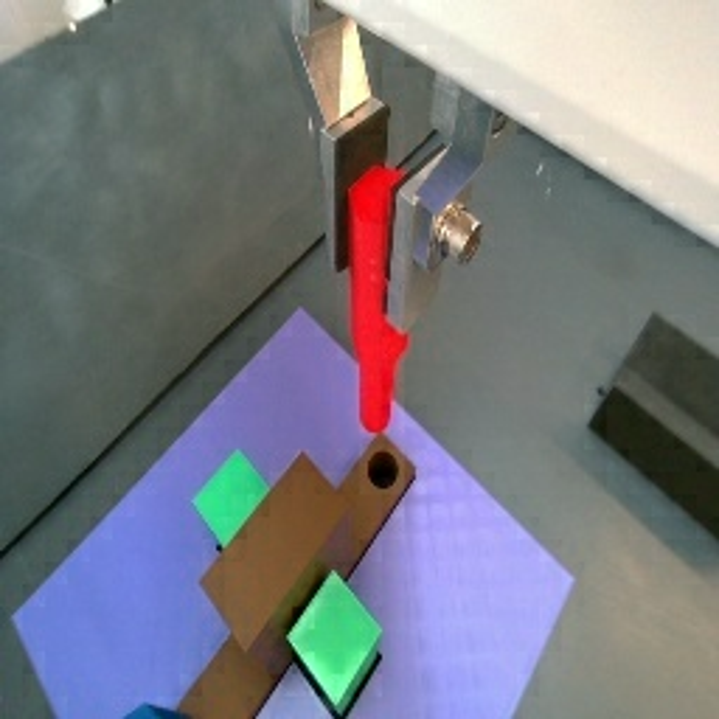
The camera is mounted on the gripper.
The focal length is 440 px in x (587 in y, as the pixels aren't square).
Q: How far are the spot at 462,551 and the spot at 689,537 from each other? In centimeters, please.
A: About 18.6 cm, straight-line.
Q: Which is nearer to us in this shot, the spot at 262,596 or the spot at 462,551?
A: The spot at 262,596.
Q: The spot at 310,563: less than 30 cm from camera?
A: Yes.
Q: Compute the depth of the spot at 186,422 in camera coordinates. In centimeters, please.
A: Roughly 36.0 cm.
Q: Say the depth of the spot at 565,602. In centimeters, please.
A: Estimated at 29.5 cm.
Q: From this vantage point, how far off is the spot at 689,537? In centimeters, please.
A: It's roughly 31.2 cm from the lens.
